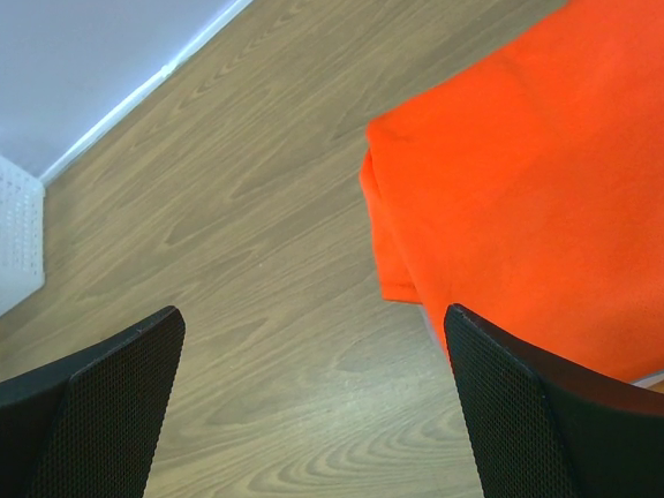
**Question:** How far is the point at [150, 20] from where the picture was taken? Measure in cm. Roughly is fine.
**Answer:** 57

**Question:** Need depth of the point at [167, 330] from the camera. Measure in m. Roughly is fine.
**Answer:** 0.13

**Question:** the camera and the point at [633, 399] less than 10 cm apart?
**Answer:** yes

